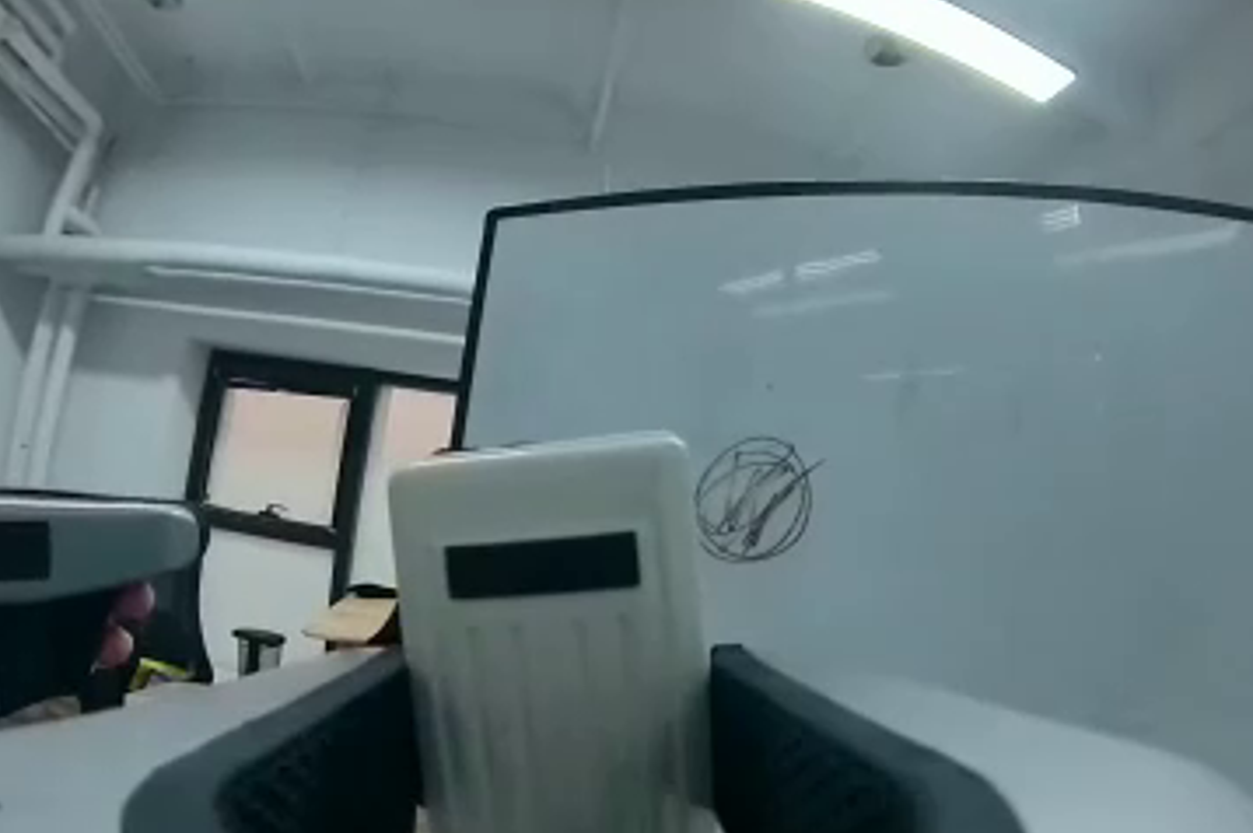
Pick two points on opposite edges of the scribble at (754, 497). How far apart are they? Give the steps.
Physical size: about 14.2 cm
Endpoints: (754, 435), (754, 561)
Size in the image = 561 - 435 = 126 px
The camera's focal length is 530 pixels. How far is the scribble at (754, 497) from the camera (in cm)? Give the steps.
Distance = focal length * physical size / size in the image = 530 * 14.2 / 126 = 59.7 cm
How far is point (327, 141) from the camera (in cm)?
247.4
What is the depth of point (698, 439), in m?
0.608
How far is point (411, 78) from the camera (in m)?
2.439
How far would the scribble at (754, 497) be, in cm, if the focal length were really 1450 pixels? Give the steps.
Distance = focal length * physical size / size in the image = 1450 * 14.2 / 126 = 163.4 cm
